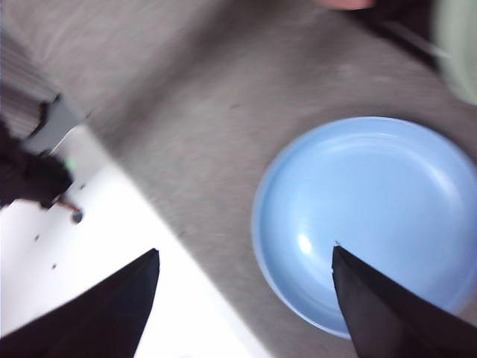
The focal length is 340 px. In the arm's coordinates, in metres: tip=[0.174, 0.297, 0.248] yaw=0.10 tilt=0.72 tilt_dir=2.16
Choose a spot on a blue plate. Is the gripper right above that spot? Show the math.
Blue plate: pixel (376, 186)
Going straight down, the gripper lands at: (332, 264)
Error right in the image ~ 0.046 m
Error up in the image ~ 0.073 m
Image right, in the arm's axes = (cos(yaw), sin(yaw)) = (cos(0.10), sin(0.10)) = (0.995, 0.100)
Image up, in the arm's axes = (-sin(yaw), cos(yaw)) = (-0.100, 0.995)
Move = error right * image right + error up * image up = 0.046 * (0.995, 0.100) + 0.073 * (-0.100, 0.995) = (0.038, 0.077) m
New position = tip + move = (0.174, 0.297) + (0.038, 0.077) = (0.212, 0.374) m
Length of the move = sqrt(0.038**2 + 0.077**2) = 0.086 m
Lined up (within 0.02 m)? 0.086 >= 0.02, so no
